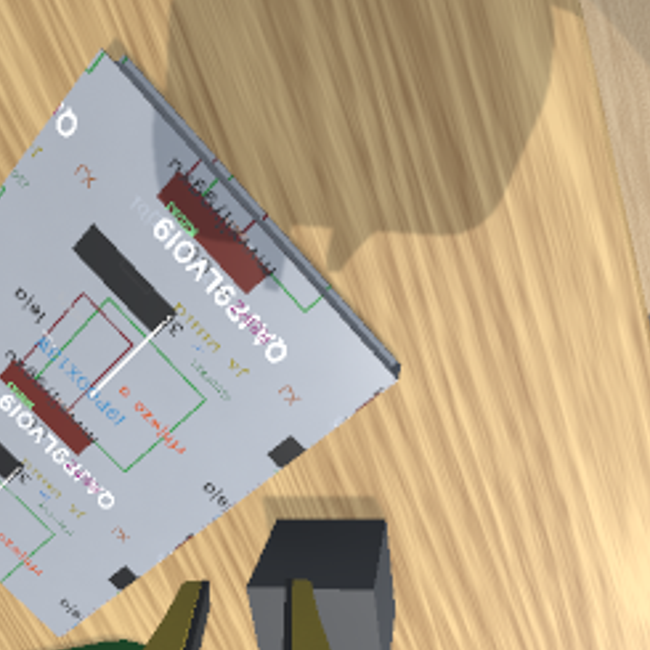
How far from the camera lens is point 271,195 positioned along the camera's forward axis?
0.217 meters

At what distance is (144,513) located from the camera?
0.793 feet

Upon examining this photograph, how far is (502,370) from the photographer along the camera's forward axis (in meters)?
0.219

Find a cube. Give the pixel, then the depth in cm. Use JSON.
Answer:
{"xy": [338, 587], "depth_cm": 20.3}

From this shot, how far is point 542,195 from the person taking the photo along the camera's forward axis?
8.01 inches

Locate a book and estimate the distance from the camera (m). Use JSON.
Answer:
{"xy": [110, 356], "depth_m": 0.226}

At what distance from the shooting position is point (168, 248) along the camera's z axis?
21.1cm

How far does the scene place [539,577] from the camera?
0.237m

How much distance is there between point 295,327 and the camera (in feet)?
0.692

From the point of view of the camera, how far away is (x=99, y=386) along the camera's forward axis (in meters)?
0.230
